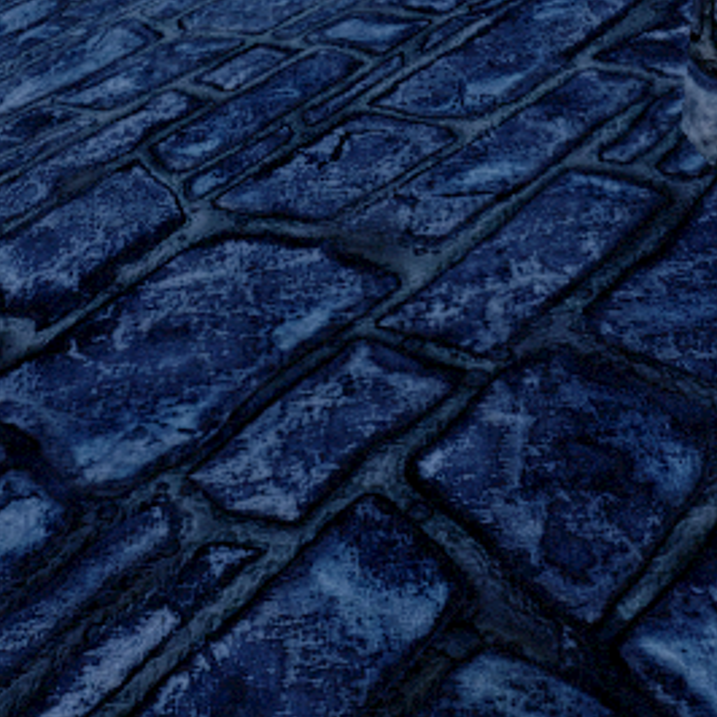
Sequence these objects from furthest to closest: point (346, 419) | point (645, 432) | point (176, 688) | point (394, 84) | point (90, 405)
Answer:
point (394, 84) → point (90, 405) → point (346, 419) → point (645, 432) → point (176, 688)

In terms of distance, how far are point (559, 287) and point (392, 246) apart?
43 centimetres

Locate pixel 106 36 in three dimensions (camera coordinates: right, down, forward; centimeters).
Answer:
(-116, -147, 381)

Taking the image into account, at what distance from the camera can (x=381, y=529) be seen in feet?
4.93

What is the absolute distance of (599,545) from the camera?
4.69 ft

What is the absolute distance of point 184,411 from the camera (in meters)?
1.80

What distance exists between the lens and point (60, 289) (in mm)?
2238

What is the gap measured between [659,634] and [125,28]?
352 cm

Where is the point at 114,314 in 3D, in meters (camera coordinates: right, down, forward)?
(-0.62, -0.11, 2.11)

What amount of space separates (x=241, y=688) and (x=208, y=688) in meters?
0.05

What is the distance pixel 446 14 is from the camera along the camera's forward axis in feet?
10.8

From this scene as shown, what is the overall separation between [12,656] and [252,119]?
198 cm

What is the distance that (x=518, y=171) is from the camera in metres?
2.34

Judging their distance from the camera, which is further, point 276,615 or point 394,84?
point 394,84

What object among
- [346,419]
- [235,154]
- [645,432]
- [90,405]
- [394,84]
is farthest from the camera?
[394,84]

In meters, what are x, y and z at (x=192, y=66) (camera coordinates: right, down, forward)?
(-0.66, -1.15, 3.34)

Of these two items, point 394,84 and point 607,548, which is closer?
point 607,548

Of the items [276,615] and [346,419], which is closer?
[276,615]

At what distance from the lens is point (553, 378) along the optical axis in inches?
68.2

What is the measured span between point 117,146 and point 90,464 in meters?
1.52

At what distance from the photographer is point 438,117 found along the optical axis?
2659mm

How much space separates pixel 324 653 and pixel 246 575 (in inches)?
8.1

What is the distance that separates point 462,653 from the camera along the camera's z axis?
1.31 m
